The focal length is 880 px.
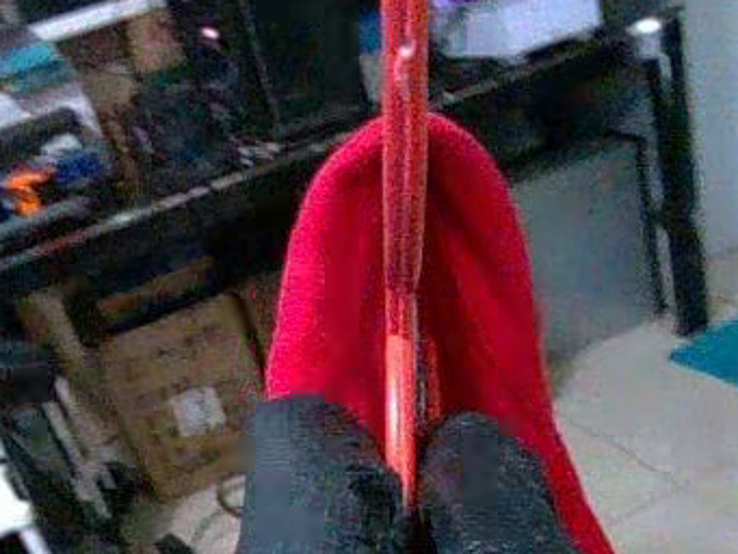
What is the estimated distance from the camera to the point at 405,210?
0.371 feet

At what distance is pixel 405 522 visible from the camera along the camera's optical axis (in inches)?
2.83

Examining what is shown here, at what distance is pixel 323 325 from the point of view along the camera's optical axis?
0.12 meters

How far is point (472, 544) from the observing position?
6.7 centimetres

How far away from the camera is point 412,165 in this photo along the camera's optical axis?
0.11 m

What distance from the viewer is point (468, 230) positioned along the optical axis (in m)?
0.14

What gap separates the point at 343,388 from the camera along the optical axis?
0.369ft

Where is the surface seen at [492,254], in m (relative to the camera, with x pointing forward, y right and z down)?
(0.138, 0.019, -0.003)

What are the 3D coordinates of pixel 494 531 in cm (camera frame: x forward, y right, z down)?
(6.8, 1.0, 2.0)

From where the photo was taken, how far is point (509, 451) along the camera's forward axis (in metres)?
0.08

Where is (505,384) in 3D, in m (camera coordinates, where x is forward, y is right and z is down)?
(0.129, 0.020, 0.016)

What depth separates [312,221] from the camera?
127mm
